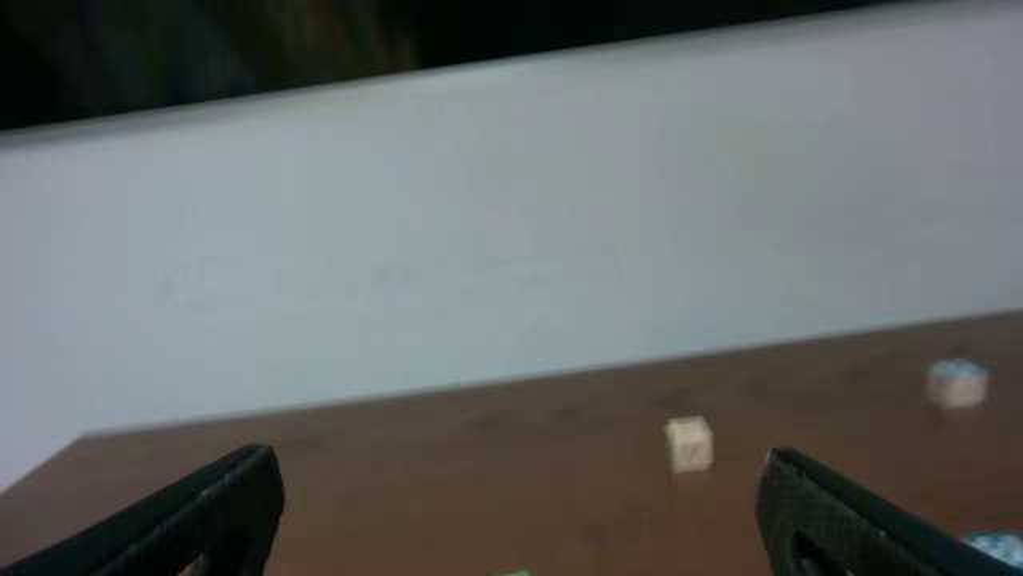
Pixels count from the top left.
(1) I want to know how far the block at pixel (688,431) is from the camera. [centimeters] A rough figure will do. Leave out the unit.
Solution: 44
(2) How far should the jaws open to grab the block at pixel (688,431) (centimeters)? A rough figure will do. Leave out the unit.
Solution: 4
